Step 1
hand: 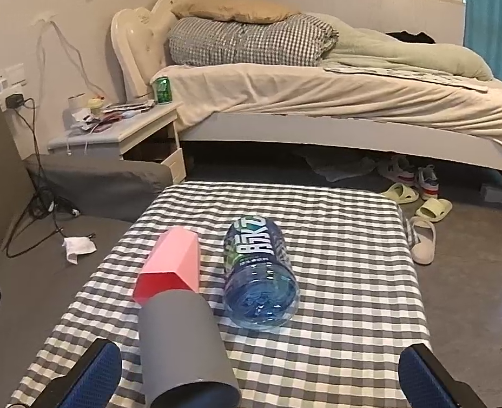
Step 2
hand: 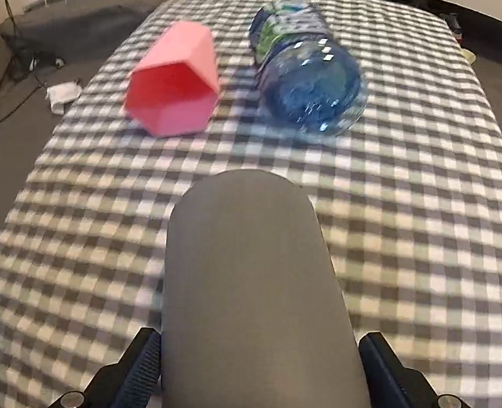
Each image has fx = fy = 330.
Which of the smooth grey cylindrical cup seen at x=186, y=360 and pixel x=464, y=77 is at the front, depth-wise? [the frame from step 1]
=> The smooth grey cylindrical cup seen at x=186, y=360
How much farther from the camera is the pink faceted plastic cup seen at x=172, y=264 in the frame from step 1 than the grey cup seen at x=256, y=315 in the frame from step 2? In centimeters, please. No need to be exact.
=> 22 cm
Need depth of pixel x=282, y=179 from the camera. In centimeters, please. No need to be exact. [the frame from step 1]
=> 173 cm
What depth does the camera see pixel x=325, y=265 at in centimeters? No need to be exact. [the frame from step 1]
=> 39 cm
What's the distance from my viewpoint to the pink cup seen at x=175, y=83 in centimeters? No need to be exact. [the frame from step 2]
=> 21 cm
